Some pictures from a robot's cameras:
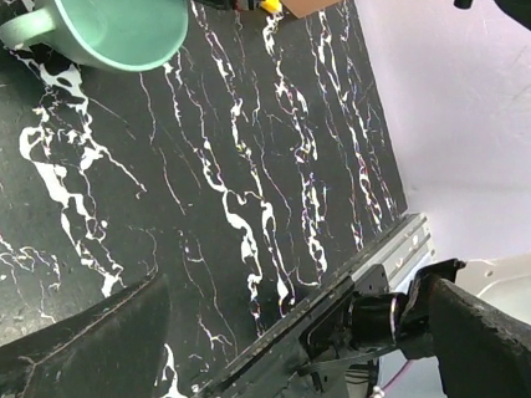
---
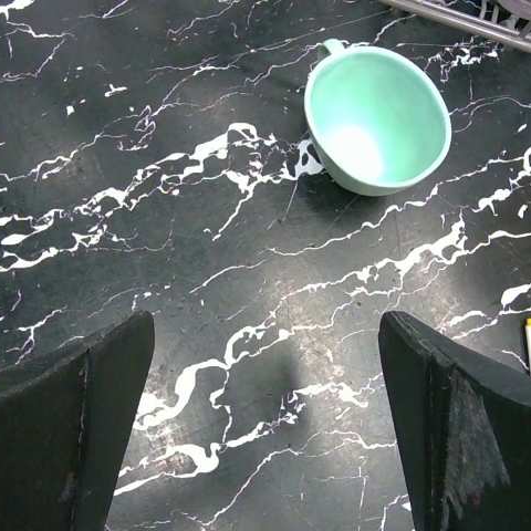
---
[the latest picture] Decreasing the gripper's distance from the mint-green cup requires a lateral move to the right.
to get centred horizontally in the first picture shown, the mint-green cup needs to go right.
